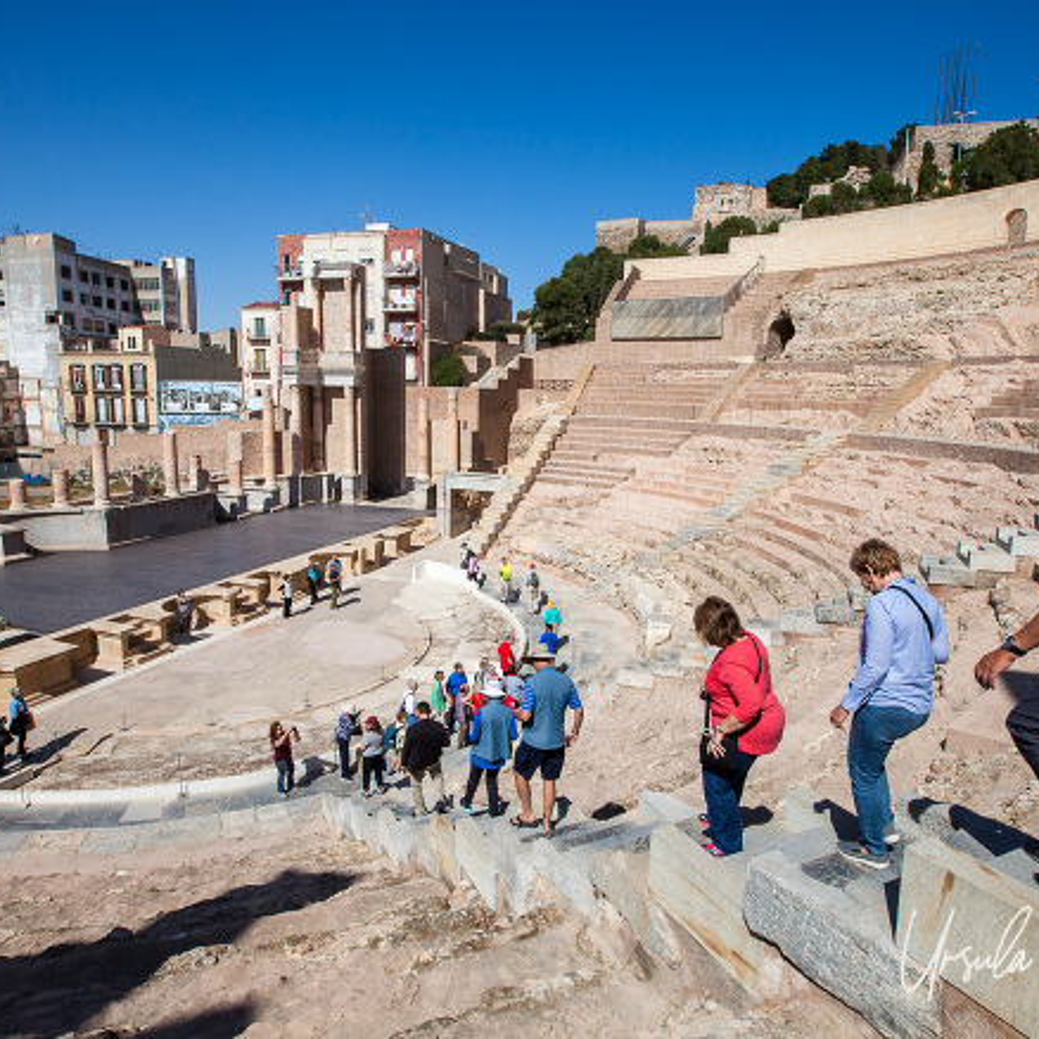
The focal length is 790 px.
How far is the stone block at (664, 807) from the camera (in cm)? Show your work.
Opposite edges: (636, 815), (699, 813)
Real span: about 36.5 cm
Span in the image = sqrt((699 - 636)^2 + (815 - 813)^2) = 63 px
Depth = focal length * real span / span in the image = 790 * 36.5 / 63 = 457.7 cm
